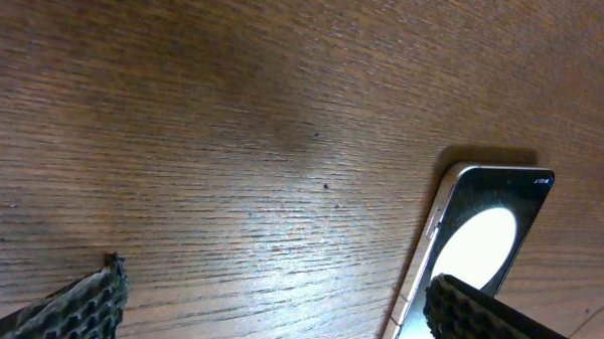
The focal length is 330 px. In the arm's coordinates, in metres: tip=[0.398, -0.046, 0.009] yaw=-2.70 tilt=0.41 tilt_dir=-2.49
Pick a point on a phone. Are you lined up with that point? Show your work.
Phone: pixel (490, 196)
Spot straight below the gripper: (254, 247)
Offset right in the image ~ 0.108 m
Offset up in the image ~ 0.006 m
Image right, in the arm's axes = (cos(yaw), sin(yaw)) = (cos(-2.70), sin(-2.70)) = (-0.904, -0.427)
Image up, in the arm's axes = (-sin(yaw), cos(yaw)) = (0.427, -0.904)
Move = offset right * image right + offset up * image up = 0.108 * (-0.904, -0.427) + 0.006 * (0.427, -0.904) = (-0.095, -0.052) m
New position = tip + move = (0.398, -0.046) + (-0.095, -0.052) = (0.303, -0.098) m
Distance to move = sqrt((-0.095)**2 + (-0.052)**2) = 0.108 m
Lined up (within 0.02 m)? 0.108 >= 0.02, so no
